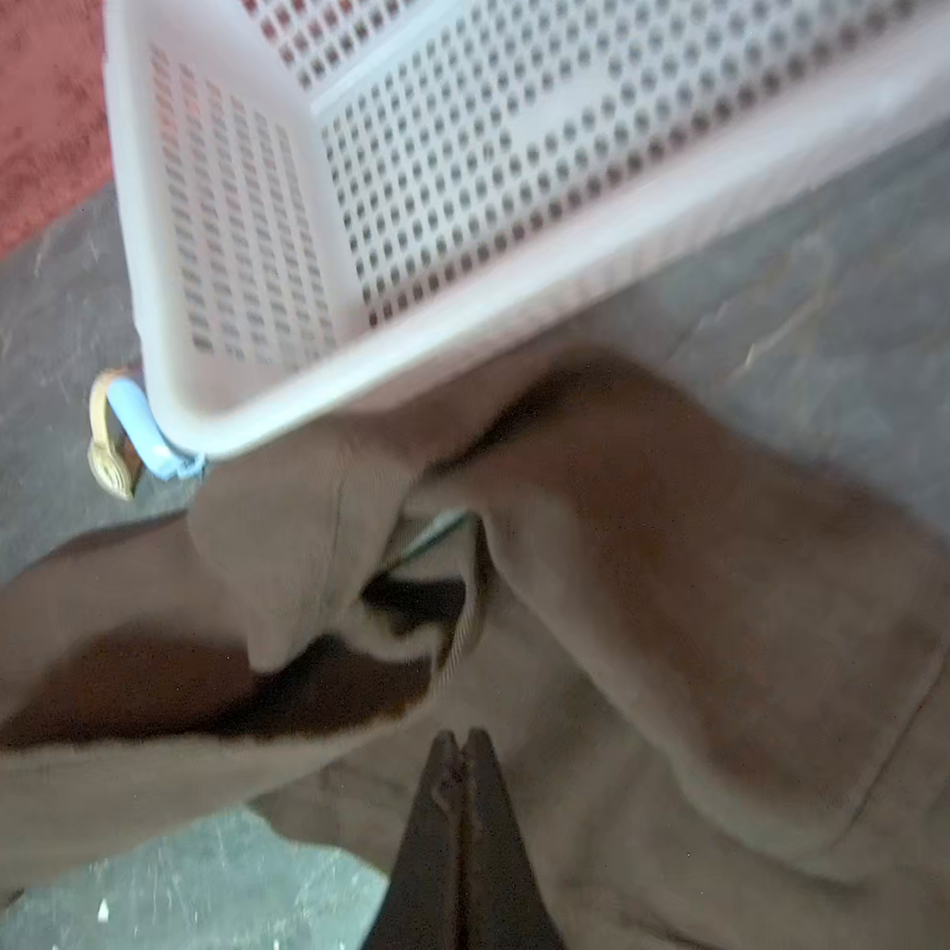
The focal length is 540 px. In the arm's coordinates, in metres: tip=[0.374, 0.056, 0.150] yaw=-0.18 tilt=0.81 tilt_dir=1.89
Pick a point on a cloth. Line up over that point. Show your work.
Cloth: at (533, 559)
Where the gripper would land: (600, 669)
Error right in the image ≈ -0.006 m
Error up in the image ≈ 0.038 m
Image right, in the arm's axes = (cos(yaw), sin(yaw)) = (cos(-0.18), sin(-0.18)) = (0.984, -0.179)
Image up, in the arm's axes = (-sin(yaw), cos(yaw)) = (0.179, 0.984)
Move = error right × image right + error up × image up = -0.006 × (0.984, -0.179) + 0.038 × (0.179, 0.984) = (0.001, 0.038) m
New position = tip + move = (0.374, 0.056) + (0.001, 0.038) = (0.375, 0.094) m
Length of the move = √(0.001² + 0.038²) = 0.038 m
Already lined up (within 0.02 m)? 0.038 ≥ 0.02, so no
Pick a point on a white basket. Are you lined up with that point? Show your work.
White basket: at (396, 176)
Where the gripper would land: (600, 669)
Error right in the image ≈ -0.092 m
Error up in the image ≈ 0.237 m
Image right, in the arm's axes = (cos(yaw), sin(yaw)) = (cos(-0.18), sin(-0.18)) = (0.984, -0.179)
Image up, in the arm's axes = (-sin(yaw), cos(yaw)) = (0.179, 0.984)
Move = error right × image right + error up × image up = -0.092 × (0.984, -0.179) + 0.237 × (0.179, 0.984) = (-0.048, 0.250) m
New position = tip + move = (0.374, 0.056) + (-0.048, 0.250) = (0.326, 0.306) m
Length of the move = √((-0.048)² + 0.250²) = 0.255 m
Lined up (within 0.02 m)? 0.255 ≥ 0.02, so no
